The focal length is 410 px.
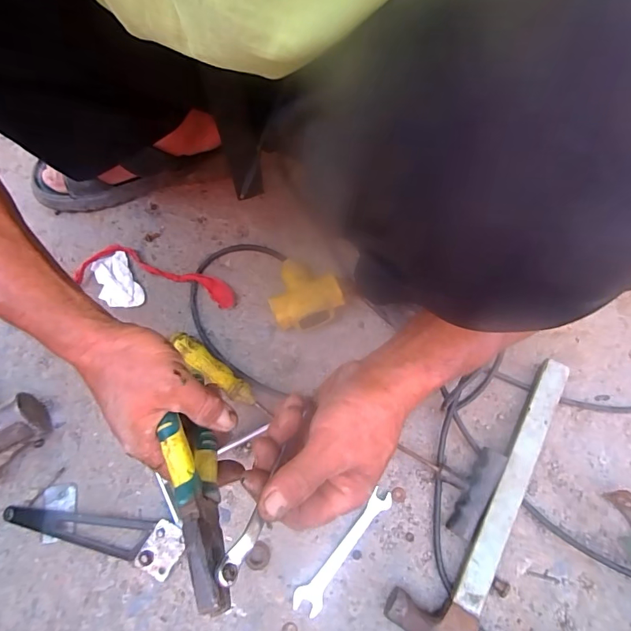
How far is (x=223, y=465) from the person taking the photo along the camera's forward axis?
12.28 inches

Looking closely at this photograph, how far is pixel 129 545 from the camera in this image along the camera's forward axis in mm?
415

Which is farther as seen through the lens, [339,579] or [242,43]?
[339,579]

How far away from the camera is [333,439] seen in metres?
0.258

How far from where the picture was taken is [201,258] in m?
0.538

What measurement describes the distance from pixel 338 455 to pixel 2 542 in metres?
0.395

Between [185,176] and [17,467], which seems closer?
[17,467]

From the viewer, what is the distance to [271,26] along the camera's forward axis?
193 mm

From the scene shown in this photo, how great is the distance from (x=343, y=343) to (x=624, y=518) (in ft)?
1.152

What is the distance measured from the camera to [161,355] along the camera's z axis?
282mm

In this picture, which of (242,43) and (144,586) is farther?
(144,586)

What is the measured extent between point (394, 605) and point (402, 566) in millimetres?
44

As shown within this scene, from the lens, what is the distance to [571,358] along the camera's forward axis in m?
0.527

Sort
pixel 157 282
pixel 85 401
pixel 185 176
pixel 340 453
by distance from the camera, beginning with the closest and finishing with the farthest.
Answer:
pixel 340 453
pixel 85 401
pixel 157 282
pixel 185 176

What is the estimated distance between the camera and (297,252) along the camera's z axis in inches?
21.30

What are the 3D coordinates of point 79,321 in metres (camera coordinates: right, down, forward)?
(-0.163, 0.005, 0.281)

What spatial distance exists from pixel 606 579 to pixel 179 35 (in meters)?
0.606

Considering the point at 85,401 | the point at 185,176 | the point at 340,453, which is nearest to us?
the point at 340,453

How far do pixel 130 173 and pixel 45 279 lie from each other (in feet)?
0.968

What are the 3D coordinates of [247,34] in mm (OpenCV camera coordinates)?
(-33, -135, 203)

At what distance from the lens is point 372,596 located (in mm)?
412

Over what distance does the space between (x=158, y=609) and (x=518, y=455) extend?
1.320ft

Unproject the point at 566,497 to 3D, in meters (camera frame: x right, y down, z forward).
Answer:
(0.275, 0.202, 0.463)
